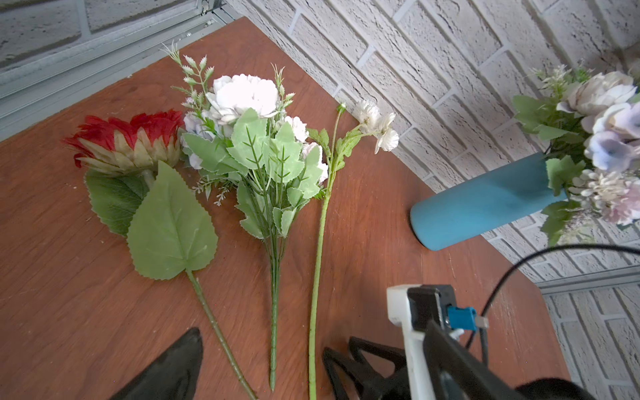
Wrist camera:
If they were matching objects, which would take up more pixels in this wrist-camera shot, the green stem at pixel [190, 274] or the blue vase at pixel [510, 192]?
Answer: the green stem
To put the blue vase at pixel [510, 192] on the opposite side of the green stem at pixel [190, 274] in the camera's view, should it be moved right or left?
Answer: left
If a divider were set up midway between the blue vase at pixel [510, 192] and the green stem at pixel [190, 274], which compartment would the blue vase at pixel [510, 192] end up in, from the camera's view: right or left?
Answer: right
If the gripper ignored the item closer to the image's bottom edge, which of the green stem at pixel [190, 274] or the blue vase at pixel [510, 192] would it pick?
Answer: the blue vase
